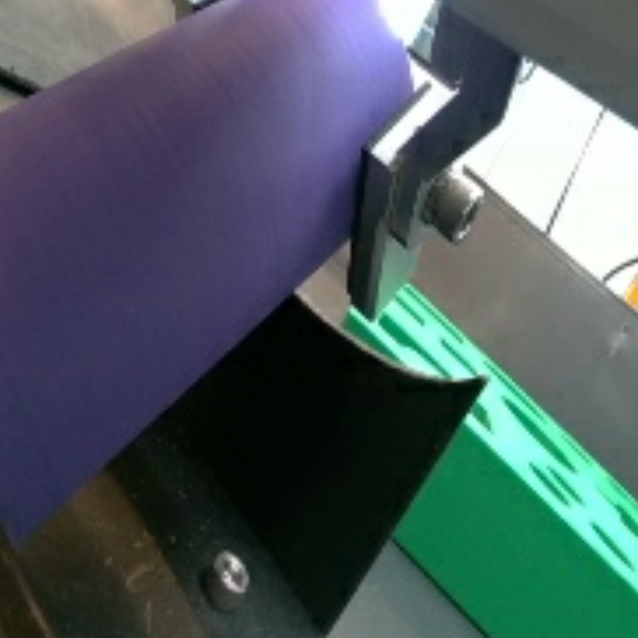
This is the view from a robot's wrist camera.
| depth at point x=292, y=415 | 0.155m |
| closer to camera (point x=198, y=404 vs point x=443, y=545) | point x=198, y=404 |
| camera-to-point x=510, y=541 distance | 0.227m |
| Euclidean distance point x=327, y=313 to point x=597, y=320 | 0.265m |
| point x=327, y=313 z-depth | 0.437m |
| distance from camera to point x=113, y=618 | 0.108m |
